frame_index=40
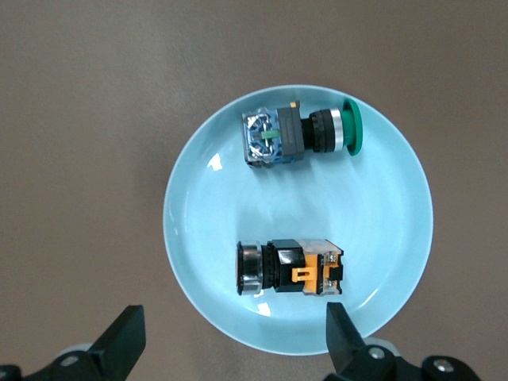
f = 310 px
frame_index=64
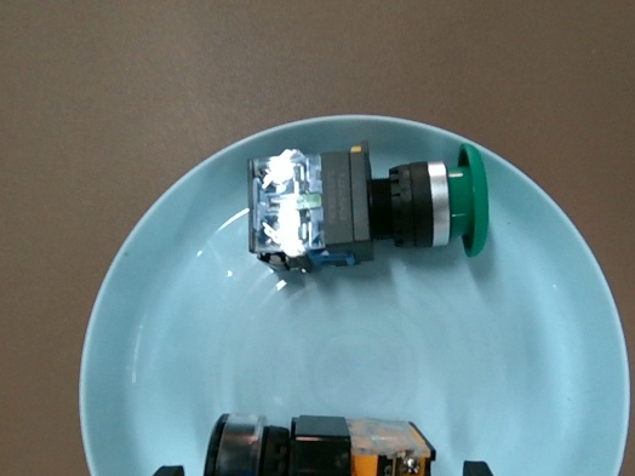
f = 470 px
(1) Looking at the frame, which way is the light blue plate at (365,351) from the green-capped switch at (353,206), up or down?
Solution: Down
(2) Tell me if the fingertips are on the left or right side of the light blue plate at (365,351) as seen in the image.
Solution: Left
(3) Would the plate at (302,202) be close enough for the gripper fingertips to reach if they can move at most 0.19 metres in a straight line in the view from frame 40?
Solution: Yes
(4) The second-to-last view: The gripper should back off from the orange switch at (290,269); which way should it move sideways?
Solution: Left
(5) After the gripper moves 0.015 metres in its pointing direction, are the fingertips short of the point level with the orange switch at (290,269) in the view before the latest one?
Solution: Yes
